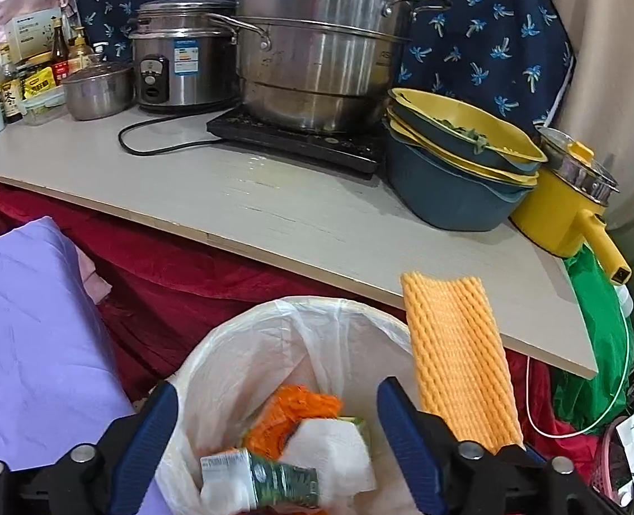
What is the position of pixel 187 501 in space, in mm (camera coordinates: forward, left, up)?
(162, 76, -150)

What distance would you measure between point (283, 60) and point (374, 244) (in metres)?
0.282

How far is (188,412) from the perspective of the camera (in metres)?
0.227

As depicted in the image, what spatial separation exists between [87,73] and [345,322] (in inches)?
29.89

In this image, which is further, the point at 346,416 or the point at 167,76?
the point at 167,76

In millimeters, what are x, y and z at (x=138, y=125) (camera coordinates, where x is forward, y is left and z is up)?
(585, 345, 274)

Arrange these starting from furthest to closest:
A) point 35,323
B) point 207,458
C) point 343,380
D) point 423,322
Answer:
point 343,380 > point 35,323 > point 207,458 > point 423,322

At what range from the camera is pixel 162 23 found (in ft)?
1.714

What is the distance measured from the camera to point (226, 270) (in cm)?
46.1

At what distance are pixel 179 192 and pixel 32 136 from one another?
1.737ft

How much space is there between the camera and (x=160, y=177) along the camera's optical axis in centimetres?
43.8

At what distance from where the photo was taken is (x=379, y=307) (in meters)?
0.350

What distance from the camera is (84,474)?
5.0cm

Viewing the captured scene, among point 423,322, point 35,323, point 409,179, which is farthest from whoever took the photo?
point 409,179

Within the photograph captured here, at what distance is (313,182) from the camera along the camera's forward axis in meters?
0.480

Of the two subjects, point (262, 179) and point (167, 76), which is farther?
point (167, 76)

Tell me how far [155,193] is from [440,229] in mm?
377

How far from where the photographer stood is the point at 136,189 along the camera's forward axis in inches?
16.03

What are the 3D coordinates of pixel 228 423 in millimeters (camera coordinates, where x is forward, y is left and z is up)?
(327, 92, -176)

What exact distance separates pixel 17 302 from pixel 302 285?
1.091ft

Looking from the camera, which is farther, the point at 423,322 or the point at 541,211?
the point at 541,211

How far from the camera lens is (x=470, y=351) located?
0.175 metres

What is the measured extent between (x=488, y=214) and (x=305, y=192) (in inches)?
9.71
